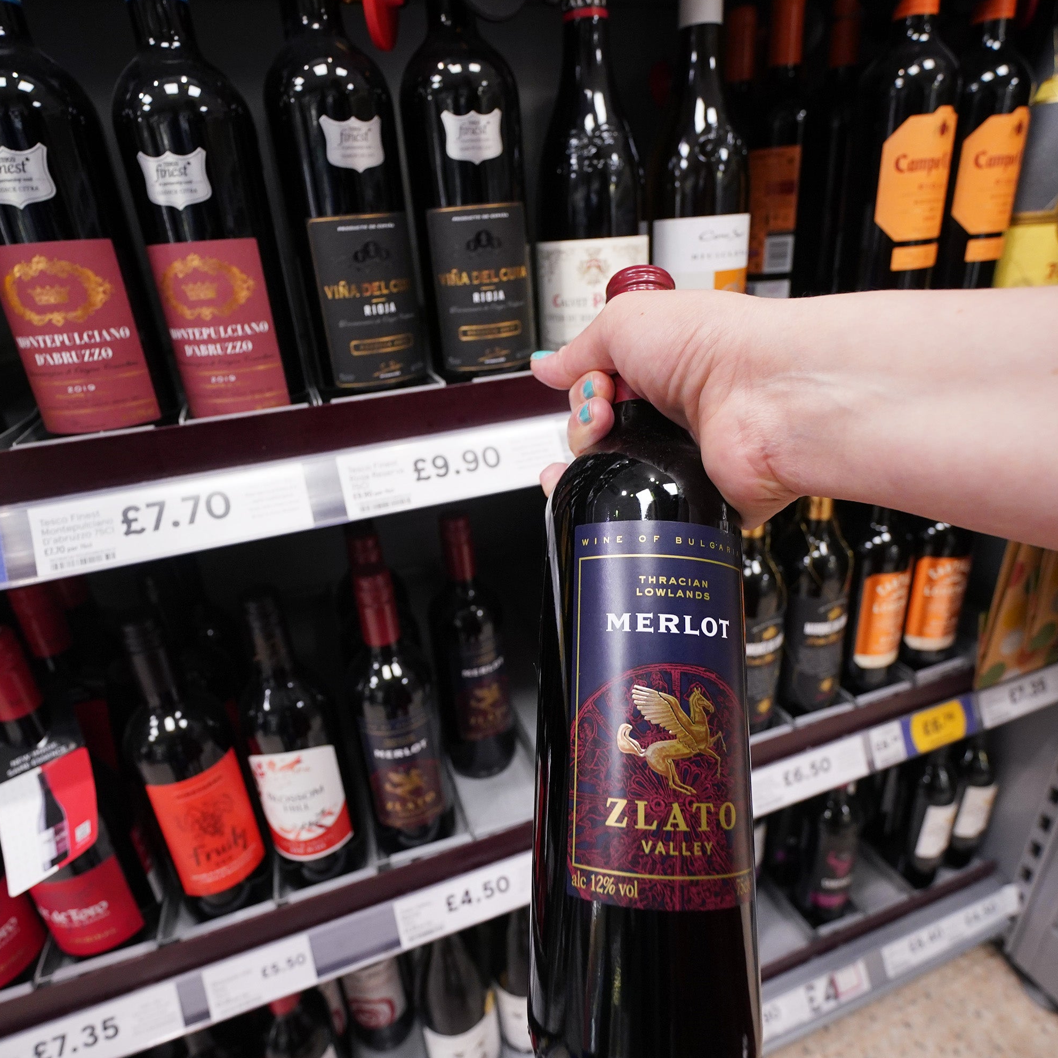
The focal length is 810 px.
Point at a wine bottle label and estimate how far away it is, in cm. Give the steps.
Location: (657, 716)
Edges: (653, 521), (665, 906)
Size in the image = √((665 - 653)² + (906 - 521)²) = 385 px
True size ≈ 11.8 cm
Distance from the camera = focal length · true size / size in the image = 810 · 11.8 / 385 = 24.8 cm
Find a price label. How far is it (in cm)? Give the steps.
Location: (169, 518)
Edges: (34, 543), (307, 494)
Size in the image = √((307 - 34)² + (543 - 494)²) = 277 px
True size ≈ 10.6 cm
Distance from the camera = focal length · true size / size in the image = 810 · 10.6 / 277 = 31.0 cm
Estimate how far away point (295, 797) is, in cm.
39.1
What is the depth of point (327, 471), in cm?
32.8
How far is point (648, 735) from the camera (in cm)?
24.3
